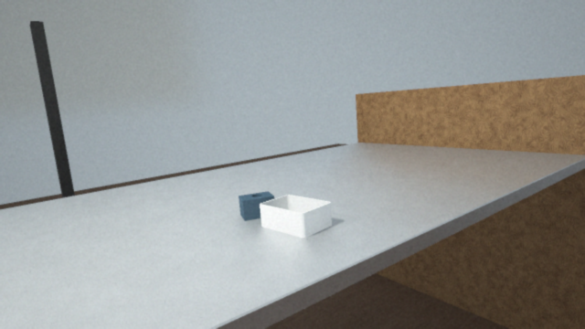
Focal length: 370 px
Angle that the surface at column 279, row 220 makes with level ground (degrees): 90
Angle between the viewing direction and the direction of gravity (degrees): 80
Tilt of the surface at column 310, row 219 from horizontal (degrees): 90
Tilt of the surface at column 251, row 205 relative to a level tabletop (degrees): 89
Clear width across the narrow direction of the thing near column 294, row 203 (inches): 3
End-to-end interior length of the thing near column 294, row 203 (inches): 4
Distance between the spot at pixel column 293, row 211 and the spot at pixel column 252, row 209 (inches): 5
